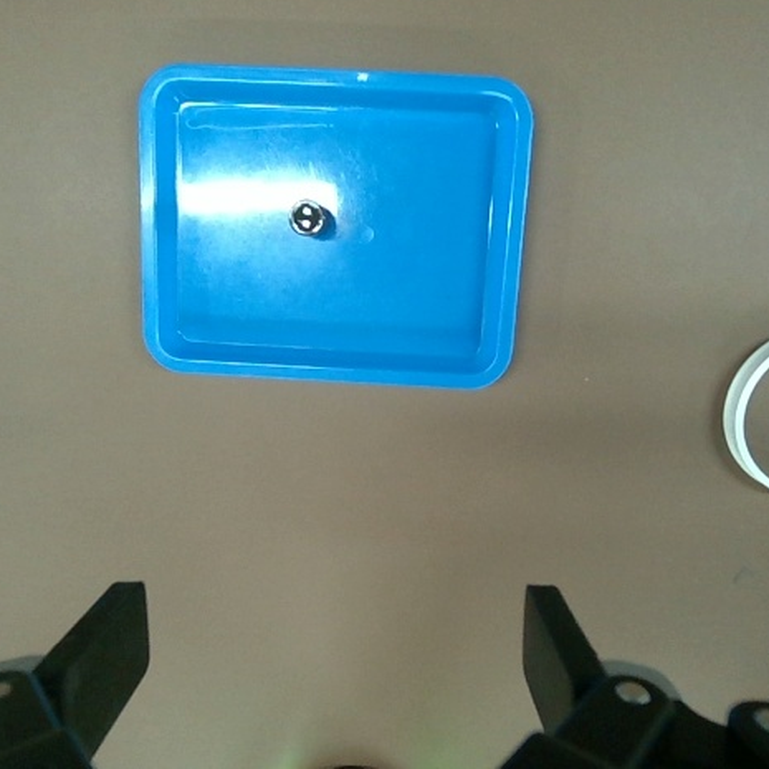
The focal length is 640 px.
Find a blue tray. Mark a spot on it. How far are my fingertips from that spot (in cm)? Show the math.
Where the fingertips would meet: pixel (335, 621), depth ≈ 16.4 cm
Blue tray: pixel (334, 214), depth ≈ 57.8 cm
Ahead = object depth − fingertip depth = 57.8 − 16.4 = 41.4 cm
Right of the fingertips ≈ -2.6 cm
Down from the fingertips ≈ -21.1 cm
Total distance = √(ahead² + right² + down²) = √(41.4² + (-2.6)² + (-21.1)²) = 46.5 cm
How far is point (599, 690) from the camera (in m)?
0.107
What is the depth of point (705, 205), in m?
0.566
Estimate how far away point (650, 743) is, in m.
0.093
